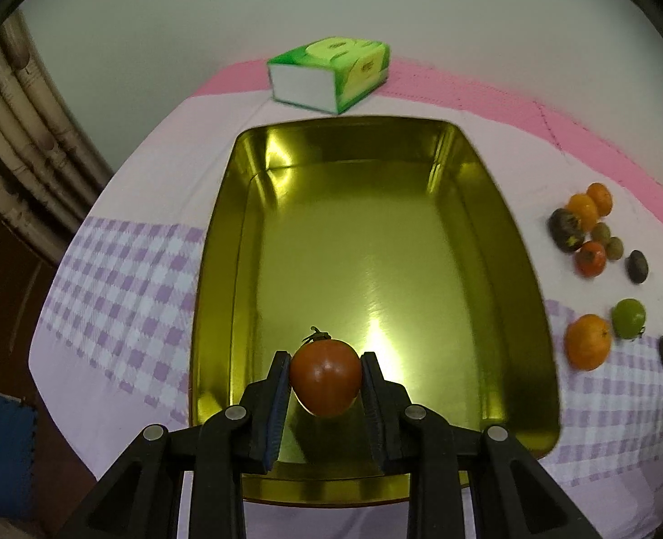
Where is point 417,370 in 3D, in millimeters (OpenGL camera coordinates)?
(50, -58, -149)

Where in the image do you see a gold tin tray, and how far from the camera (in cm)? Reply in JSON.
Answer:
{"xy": [373, 234], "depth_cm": 19.4}

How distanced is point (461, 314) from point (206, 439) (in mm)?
158

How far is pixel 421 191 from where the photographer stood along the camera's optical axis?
213mm

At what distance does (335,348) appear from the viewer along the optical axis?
0.355ft

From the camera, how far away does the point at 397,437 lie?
0.068m

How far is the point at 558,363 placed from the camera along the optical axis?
0.140 meters

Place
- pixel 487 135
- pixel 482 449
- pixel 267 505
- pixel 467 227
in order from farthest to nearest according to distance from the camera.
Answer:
pixel 487 135, pixel 467 227, pixel 267 505, pixel 482 449

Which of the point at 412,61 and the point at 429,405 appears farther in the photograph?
the point at 412,61

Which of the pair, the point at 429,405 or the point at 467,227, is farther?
the point at 467,227

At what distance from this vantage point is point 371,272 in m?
0.181

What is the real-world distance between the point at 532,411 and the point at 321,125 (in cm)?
23.7

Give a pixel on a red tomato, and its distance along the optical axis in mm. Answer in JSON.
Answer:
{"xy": [326, 377], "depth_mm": 100}

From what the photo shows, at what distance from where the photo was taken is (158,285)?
18.4 centimetres

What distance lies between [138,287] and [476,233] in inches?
10.45

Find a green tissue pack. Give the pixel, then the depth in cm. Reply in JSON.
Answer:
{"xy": [333, 74], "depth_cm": 23.3}

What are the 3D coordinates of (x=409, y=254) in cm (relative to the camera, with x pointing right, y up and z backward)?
(5.3, 1.1, -18.6)

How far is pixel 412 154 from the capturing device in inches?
8.66

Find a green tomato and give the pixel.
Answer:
(628, 318)

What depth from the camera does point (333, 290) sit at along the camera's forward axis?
0.577 feet

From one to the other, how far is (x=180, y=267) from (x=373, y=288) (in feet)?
0.464
